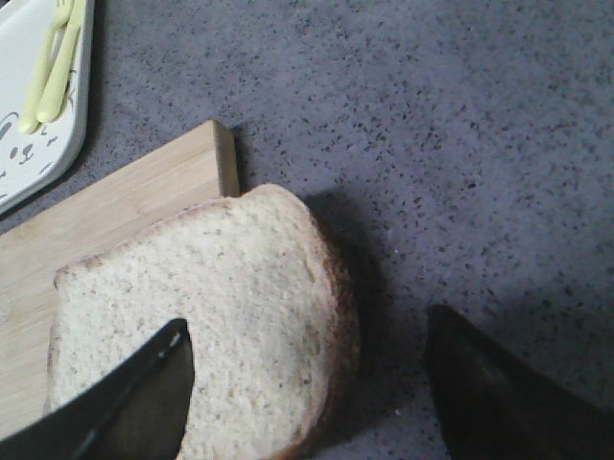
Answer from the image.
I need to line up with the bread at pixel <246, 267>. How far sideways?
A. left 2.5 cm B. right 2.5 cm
A. left 2.5 cm
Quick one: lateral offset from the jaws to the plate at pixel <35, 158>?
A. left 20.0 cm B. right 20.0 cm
A. left 20.0 cm
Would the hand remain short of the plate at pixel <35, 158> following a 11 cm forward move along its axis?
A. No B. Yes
B. Yes
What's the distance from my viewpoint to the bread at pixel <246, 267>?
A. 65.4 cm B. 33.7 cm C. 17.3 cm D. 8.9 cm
C. 17.3 cm
